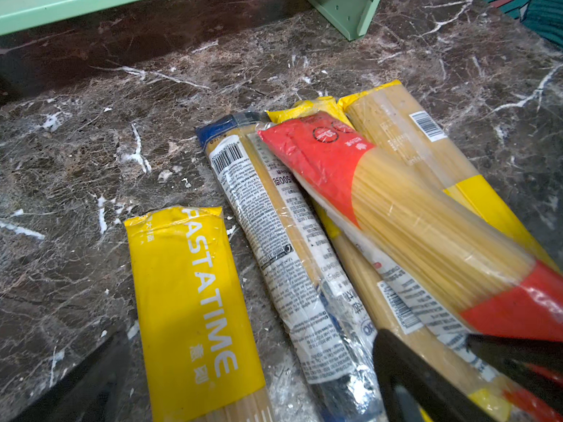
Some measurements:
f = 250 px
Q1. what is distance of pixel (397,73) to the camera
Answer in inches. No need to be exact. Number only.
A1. 14

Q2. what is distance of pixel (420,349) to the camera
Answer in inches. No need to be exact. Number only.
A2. 8

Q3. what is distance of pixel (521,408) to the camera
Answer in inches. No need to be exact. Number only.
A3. 7

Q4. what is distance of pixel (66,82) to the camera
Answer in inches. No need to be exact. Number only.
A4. 11

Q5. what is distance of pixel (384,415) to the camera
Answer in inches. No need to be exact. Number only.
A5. 7

